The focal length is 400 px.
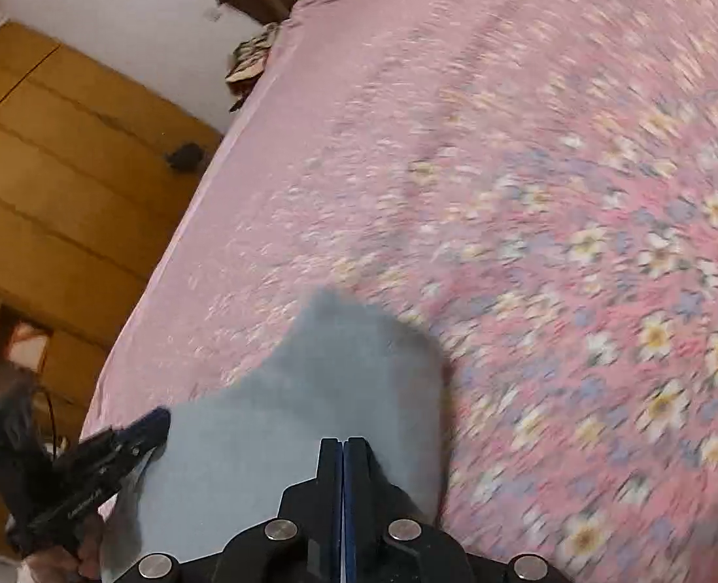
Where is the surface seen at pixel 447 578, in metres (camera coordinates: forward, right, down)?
(0.058, 0.017, 0.052)

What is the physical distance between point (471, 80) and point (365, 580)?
28.7cm

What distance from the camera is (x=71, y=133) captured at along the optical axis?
7.352 feet

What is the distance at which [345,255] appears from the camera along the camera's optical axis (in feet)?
0.86

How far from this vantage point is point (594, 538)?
8.5 centimetres

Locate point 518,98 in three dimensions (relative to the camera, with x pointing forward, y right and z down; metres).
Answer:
(0.201, 0.092, -0.115)

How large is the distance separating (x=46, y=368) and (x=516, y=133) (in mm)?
2703

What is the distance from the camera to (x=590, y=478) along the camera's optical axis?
0.314ft

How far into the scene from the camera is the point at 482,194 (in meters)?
0.19

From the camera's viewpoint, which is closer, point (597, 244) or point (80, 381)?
point (597, 244)

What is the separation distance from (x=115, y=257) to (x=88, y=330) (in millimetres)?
525

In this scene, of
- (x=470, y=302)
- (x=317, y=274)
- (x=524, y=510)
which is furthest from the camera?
(x=317, y=274)

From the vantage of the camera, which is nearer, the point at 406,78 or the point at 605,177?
the point at 605,177

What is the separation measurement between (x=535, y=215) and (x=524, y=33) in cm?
17.1

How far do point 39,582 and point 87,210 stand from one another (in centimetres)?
277.4

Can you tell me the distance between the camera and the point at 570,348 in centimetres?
12.2

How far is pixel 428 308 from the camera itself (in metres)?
0.18

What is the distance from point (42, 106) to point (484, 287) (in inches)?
135.38

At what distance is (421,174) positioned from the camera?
23.9 cm

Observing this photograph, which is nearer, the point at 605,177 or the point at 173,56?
the point at 605,177

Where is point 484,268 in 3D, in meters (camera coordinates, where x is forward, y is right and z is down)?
(0.169, 0.055, -0.011)

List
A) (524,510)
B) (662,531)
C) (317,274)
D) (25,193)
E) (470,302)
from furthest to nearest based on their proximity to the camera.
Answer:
(25,193)
(317,274)
(470,302)
(524,510)
(662,531)

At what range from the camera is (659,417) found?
0.289 feet
